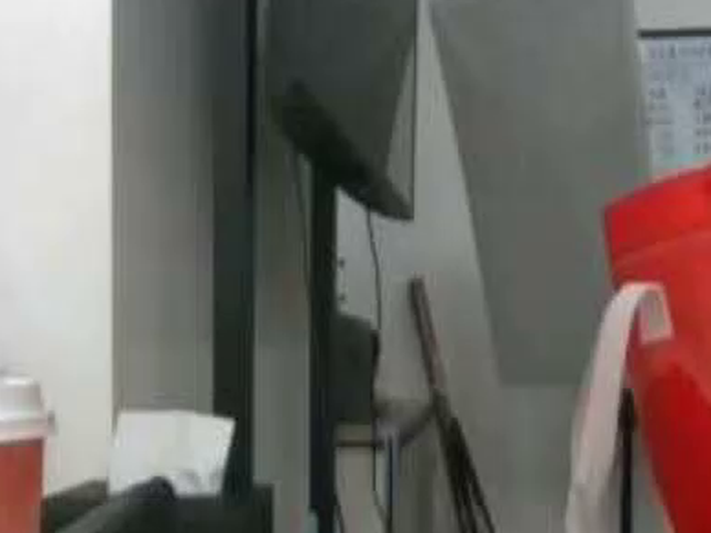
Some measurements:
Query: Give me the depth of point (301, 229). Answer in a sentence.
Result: The estimated depth of point (301, 229) from the camera is 1.63m.
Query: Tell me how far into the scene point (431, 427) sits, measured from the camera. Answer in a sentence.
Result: The distance between the lens and point (431, 427) is 3.34m.
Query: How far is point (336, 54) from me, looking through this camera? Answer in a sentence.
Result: From where the picture was taken, point (336, 54) is about 1.10m away.
